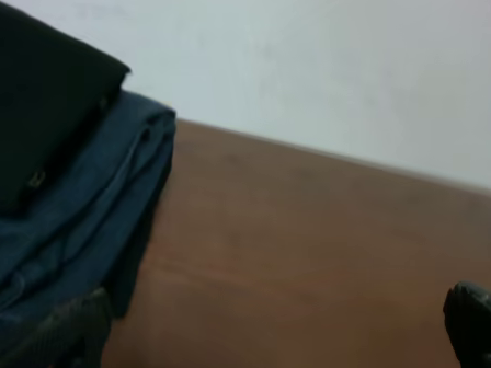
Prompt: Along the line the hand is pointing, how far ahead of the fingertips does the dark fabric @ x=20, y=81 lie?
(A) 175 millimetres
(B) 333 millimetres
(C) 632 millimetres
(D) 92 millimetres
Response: (A)

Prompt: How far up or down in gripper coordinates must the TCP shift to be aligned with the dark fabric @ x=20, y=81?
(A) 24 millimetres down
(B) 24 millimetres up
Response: (B)

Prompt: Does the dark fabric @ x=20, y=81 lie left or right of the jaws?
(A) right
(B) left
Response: (B)

